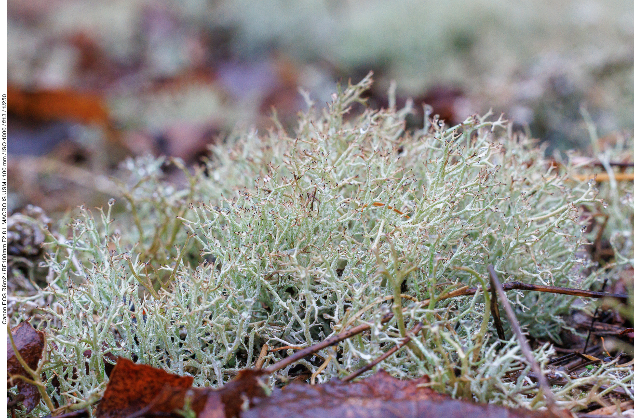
Q1. depth from camera for the brown fallen leaf at (30, 357)
A1. approx. 12.4 cm

Q2. Where along the depth axis is the thin brown stick at (537, 289), counting from the camera?
A2. approx. 12.9 cm

Q3. What distance is there between the brown fallen leaf at (30, 357) and the thin brown stick at (537, 289)?
A3. approx. 9.6 cm

Q4. distance from camera to the spot at (14, 267)?
A4. approx. 18.0 cm

Q5. Less than 6 cm between the lens and the spot at (503, 218)? (yes/no)
A5. no

